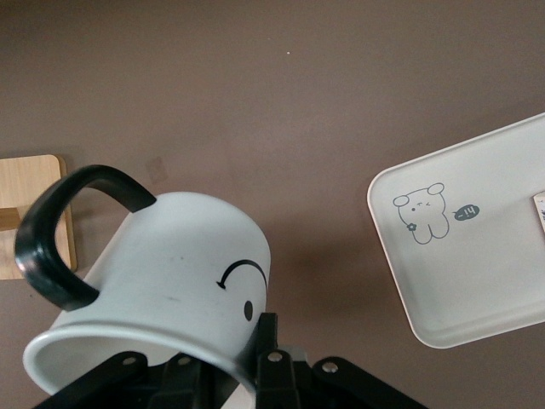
Which lies at the greater depth: the cup @ (170,281) or the tray @ (477,247)?
=> The tray is the farther one.
Need depth of the spot at pixel (390,237) from the camera.
=> The camera is 38.6 centimeters from the spot at pixel (390,237).
From this vantage point, how far off is the spot at pixel (157,181)?
=> Depth: 41.9 centimeters.
Estimate depth: the spot at pixel (216,66).
=> About 40.1 centimeters from the camera.
